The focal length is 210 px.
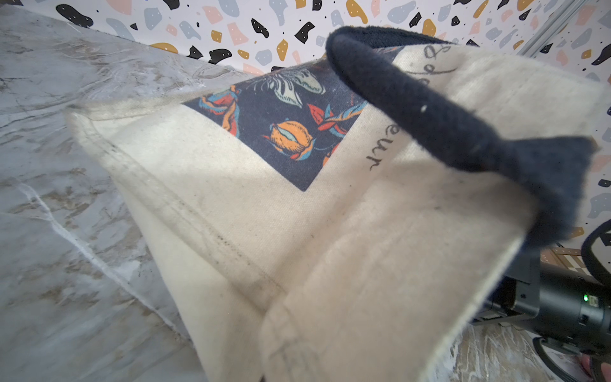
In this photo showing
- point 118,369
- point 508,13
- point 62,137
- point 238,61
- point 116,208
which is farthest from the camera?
point 508,13

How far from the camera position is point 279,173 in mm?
133

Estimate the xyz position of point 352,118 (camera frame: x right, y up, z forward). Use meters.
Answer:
(0.036, 0.052, 0.151)

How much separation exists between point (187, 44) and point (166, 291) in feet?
1.568

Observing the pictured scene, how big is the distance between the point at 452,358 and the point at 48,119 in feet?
1.794

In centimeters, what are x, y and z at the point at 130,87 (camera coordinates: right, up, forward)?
(-26.5, 16.1, 33.2)

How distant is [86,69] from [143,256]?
31.2 cm

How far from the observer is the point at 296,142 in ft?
0.469

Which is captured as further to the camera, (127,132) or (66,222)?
(66,222)

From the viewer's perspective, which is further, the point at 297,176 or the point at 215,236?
the point at 297,176

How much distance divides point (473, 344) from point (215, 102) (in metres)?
0.387

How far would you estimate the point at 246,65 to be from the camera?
50.7cm

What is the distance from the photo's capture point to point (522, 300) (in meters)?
0.147

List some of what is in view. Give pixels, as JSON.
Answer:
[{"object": "navy strap", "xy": [430, 109]}]

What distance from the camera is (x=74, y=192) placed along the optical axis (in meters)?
0.216

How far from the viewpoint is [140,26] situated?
41.8cm

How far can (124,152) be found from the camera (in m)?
0.117

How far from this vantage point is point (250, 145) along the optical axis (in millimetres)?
133
